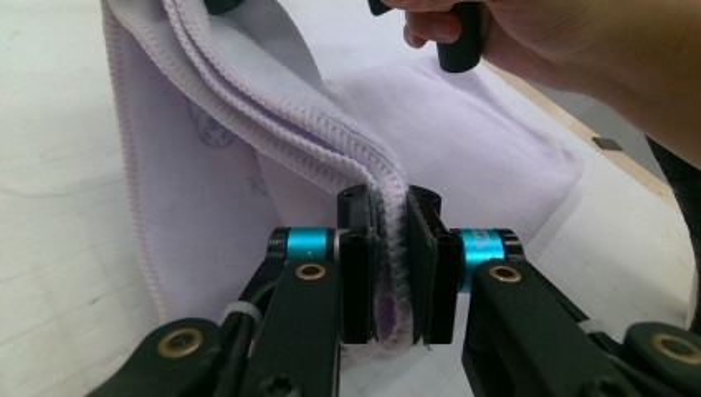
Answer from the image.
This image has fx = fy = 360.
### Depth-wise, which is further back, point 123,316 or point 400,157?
Point 400,157.

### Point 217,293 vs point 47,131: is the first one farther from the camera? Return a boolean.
False

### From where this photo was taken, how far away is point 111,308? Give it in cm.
14.3 cm.

